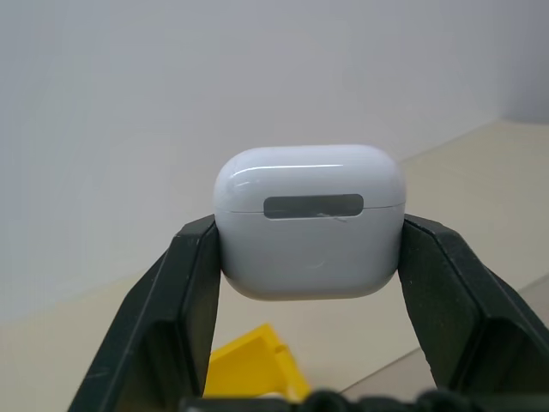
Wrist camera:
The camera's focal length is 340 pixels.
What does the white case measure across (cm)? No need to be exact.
5cm
